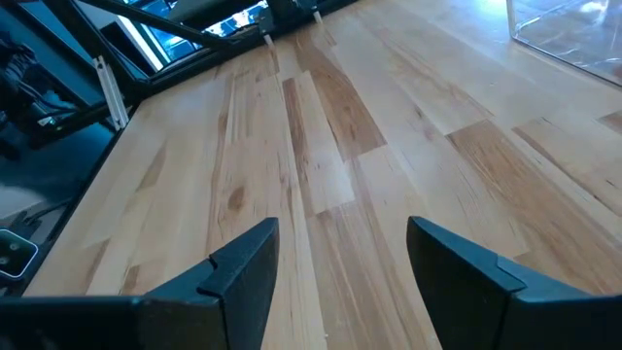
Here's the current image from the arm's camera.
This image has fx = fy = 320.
The z-distance from the camera to point (x=414, y=205) is 23.1 centimeters.
The z-distance from the camera to point (x=303, y=336) is 19.3 centimeters.
The z-distance from the camera to point (x=311, y=120) is 36.8 centimeters.
